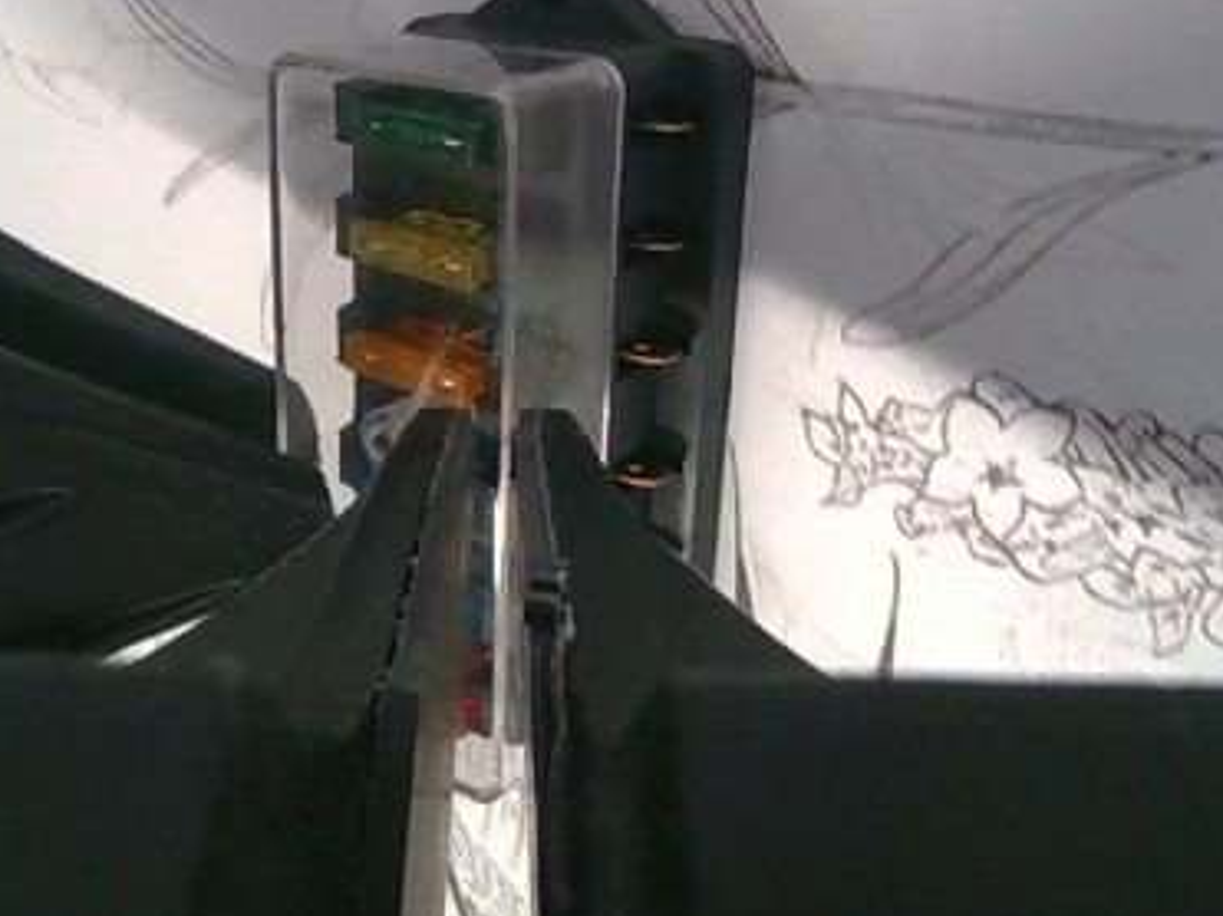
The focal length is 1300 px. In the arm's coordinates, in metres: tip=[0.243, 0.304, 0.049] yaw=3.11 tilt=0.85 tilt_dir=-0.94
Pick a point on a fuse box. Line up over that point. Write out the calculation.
Fuse box: at (509, 179)
Where the gripper would land: (502, 419)
Error right in the image ~ 0.002 m
Error up in the image ~ 0.029 m
Image right, in the arm's axes = (cos(yaw), sin(yaw)) = (cos(3.11), sin(3.11)) = (-1.000, 0.032)
Image up, in the arm's axes = (-sin(yaw), cos(yaw)) = (-0.032, -1.000)
Move = error right * image right + error up * image up = 0.002 * (-1.000, 0.032) + 0.029 * (-0.032, -1.000) = (-0.003, -0.029) m
Goal = tip + move = (0.243, 0.304) + (-0.003, -0.029) = (0.240, 0.275) m
Distance to move = sqrt((-0.003)**2 + (-0.029)**2) = 0.029 m
Lined up to begin with (within 0.02 m)? 0.029 >= 0.02, so no
